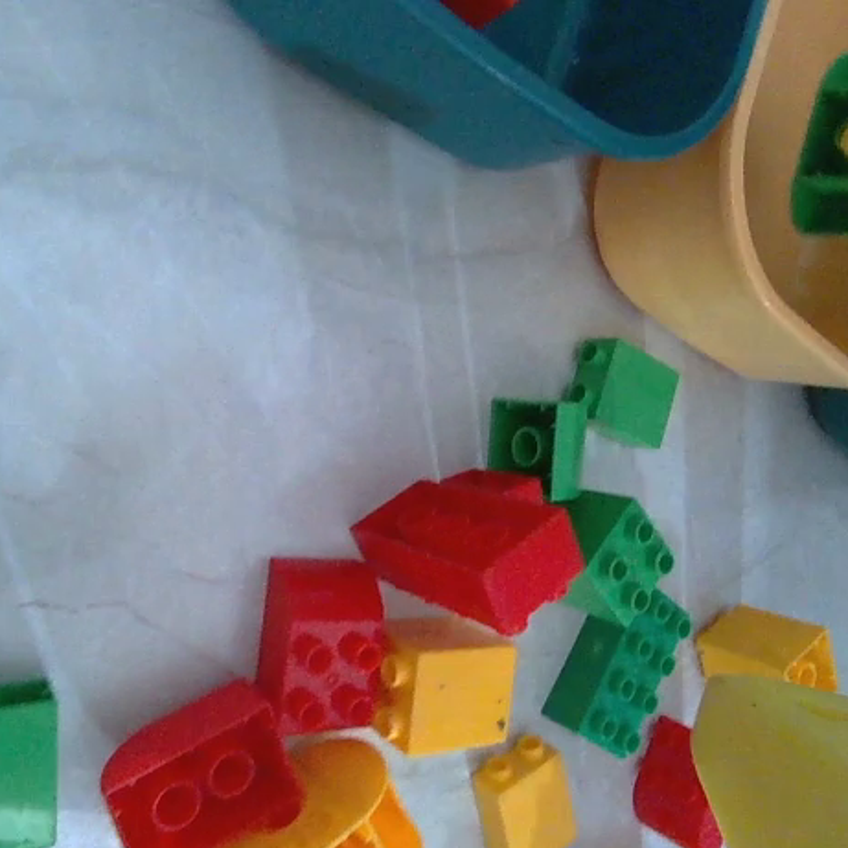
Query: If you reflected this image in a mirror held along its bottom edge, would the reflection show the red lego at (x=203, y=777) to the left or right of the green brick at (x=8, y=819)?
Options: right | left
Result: right
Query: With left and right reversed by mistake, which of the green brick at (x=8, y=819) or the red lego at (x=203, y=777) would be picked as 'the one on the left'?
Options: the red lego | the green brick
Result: the red lego
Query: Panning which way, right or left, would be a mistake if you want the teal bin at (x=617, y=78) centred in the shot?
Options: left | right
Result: left
